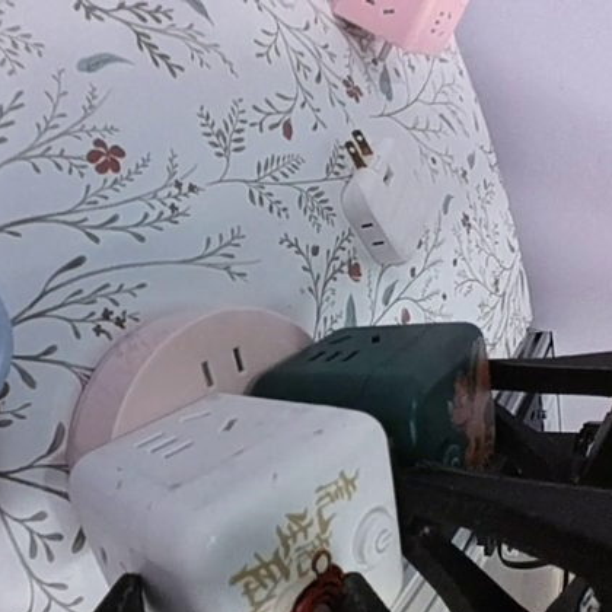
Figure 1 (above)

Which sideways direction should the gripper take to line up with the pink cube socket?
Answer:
Right
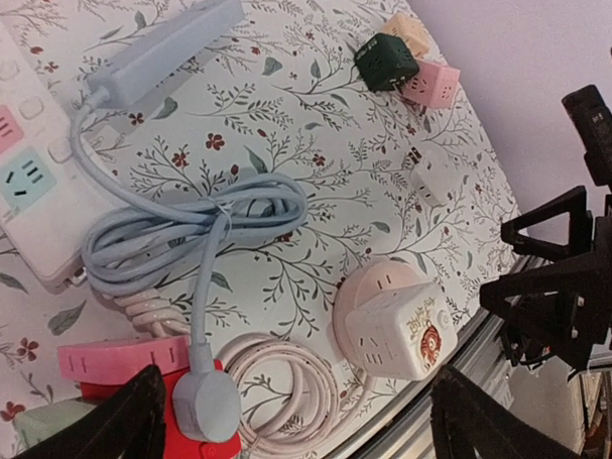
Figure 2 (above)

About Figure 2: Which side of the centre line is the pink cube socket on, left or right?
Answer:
Right
